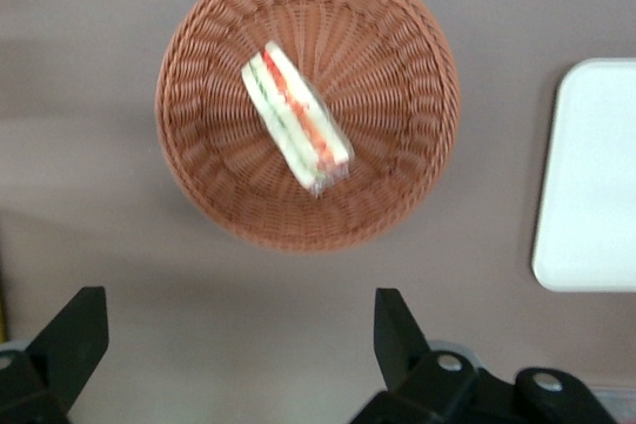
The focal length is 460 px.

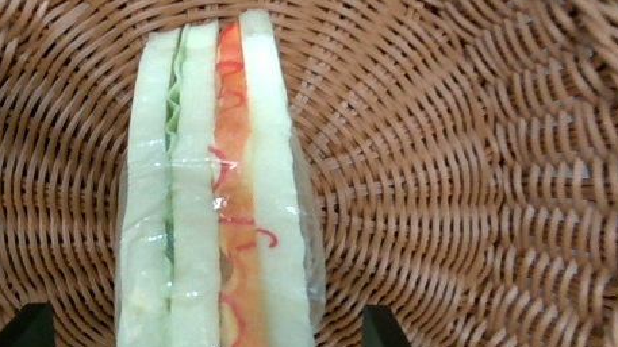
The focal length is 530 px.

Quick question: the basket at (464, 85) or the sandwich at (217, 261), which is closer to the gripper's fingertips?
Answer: sandwich
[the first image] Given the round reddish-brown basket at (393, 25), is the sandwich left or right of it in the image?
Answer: left
